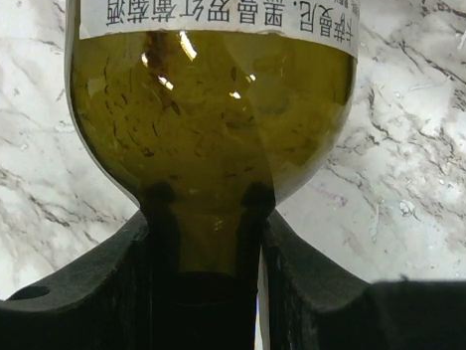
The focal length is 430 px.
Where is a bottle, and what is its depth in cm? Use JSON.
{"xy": [212, 43], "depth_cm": 8.0}
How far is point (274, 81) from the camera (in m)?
0.085
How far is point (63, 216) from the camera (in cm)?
25.7
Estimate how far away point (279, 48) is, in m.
0.082
